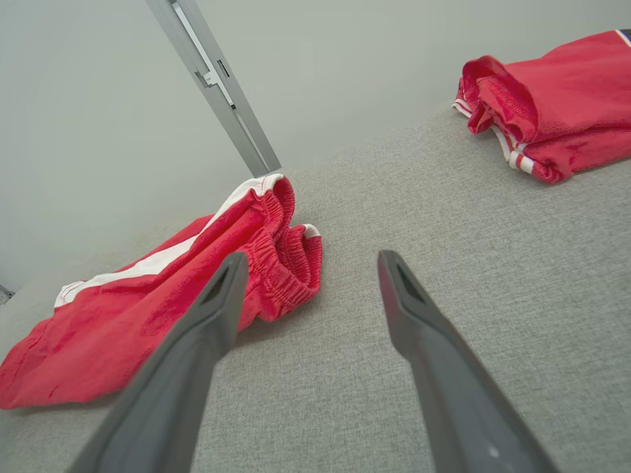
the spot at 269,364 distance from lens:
20.9 cm
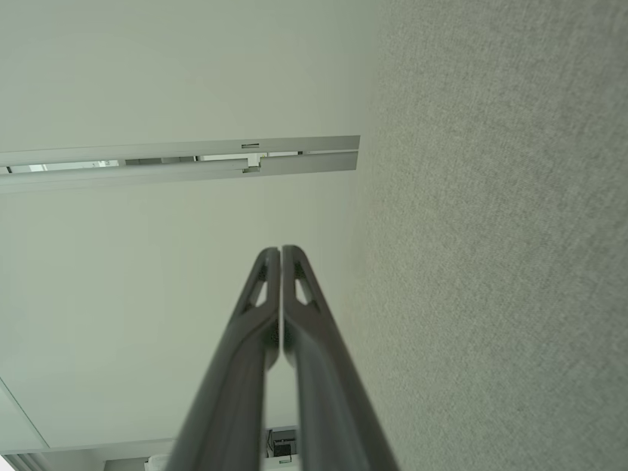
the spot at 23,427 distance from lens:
110.7 cm
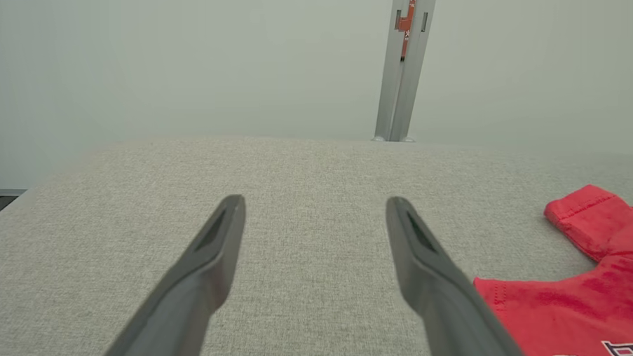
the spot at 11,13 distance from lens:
62.4 cm
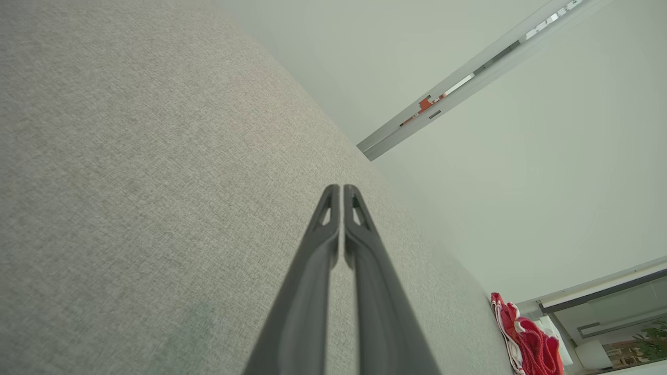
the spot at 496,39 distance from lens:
58.9 cm
